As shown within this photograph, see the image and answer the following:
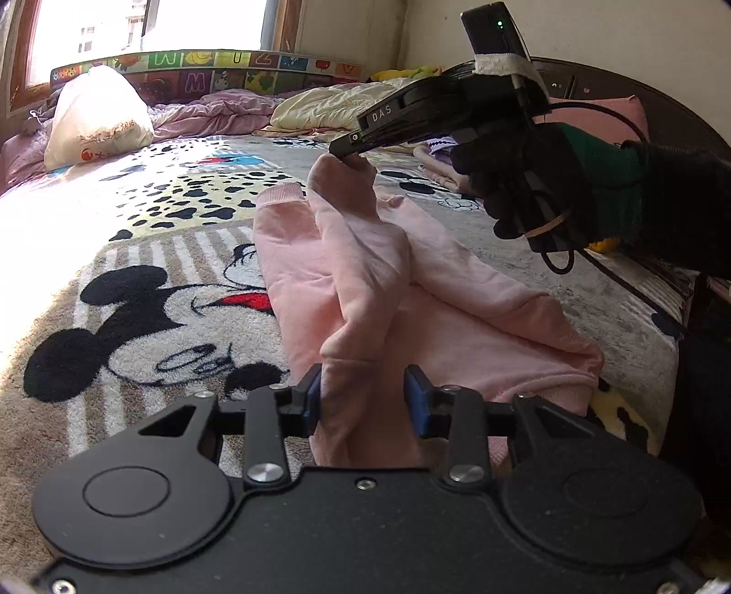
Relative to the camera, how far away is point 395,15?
165.4cm

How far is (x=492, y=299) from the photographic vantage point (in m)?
0.24

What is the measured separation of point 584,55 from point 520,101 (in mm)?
1487

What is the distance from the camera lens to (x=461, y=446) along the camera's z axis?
2.67 inches

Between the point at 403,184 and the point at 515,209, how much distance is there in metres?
0.43

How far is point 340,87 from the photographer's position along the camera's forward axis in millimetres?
1169

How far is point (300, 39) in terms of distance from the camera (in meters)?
1.46

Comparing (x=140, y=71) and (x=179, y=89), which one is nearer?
(x=140, y=71)

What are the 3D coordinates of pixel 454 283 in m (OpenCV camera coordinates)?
(0.067, -0.008, 0.258)

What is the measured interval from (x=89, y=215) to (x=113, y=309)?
0.28m

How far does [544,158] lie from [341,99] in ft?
3.66

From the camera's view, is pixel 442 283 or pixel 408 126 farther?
pixel 442 283

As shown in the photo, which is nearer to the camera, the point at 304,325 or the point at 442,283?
the point at 304,325

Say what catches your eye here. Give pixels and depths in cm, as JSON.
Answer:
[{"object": "pink garment", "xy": [366, 293], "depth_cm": 16.1}, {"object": "cartoon blanket", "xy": [137, 293], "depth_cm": 21.3}]

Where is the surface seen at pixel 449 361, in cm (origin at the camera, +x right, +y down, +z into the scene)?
(5.0, 4.1, 20.0)

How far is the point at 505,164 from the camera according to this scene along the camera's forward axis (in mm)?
186

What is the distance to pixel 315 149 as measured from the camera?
3.003 feet

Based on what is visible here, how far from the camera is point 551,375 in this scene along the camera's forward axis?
0.19 meters
